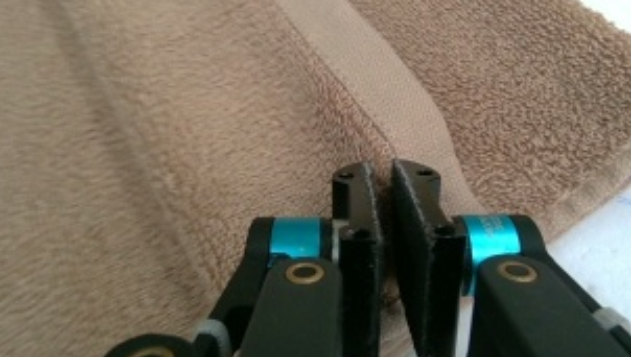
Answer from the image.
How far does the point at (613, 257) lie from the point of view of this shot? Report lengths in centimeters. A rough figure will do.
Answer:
11
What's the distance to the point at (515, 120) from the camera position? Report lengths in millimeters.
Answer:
115
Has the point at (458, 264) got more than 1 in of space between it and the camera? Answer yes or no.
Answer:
yes
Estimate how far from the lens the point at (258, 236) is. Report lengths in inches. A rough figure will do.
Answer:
3
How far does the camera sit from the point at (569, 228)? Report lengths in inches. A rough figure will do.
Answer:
4
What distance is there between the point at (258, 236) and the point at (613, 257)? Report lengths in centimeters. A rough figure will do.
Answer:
9
